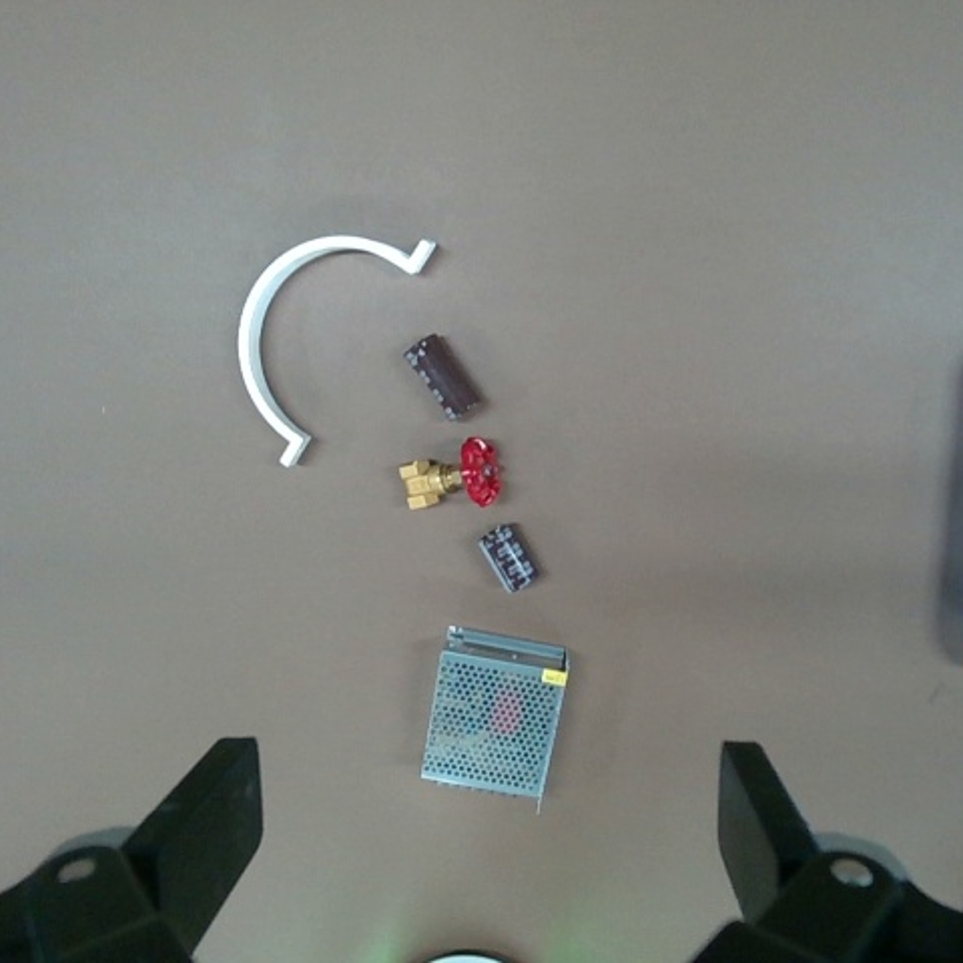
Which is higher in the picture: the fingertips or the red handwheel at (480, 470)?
The red handwheel at (480, 470).
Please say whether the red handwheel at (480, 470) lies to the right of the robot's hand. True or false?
False.
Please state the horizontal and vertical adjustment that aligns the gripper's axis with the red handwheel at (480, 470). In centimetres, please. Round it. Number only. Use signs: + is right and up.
(-3, 4)
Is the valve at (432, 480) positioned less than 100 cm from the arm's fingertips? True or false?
True.
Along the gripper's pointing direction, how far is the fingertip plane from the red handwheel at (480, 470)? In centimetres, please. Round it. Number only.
41
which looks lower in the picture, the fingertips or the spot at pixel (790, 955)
The spot at pixel (790, 955).
